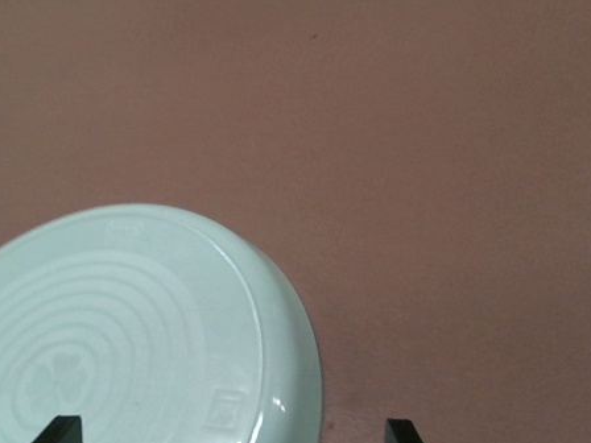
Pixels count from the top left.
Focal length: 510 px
Which is nearer in depth, the spot at (445,38) or the spot at (124,354)?

the spot at (124,354)

How much greater is the camera distance to the spot at (400,170) than to the spot at (213,368)? I need it in cm. A rough figure will do.

7 cm

Tell me the distance from the viewpoint to the spot at (32,332). I need it in cm. A rough figure will do.

19 cm

Who's farther from the camera here, the spot at (482,182) or the spot at (222,272)?

the spot at (482,182)

Please determine how far apart the spot at (482,182) and the spot at (124,354) are. I need it in cm. A rough figure will do.

16 cm

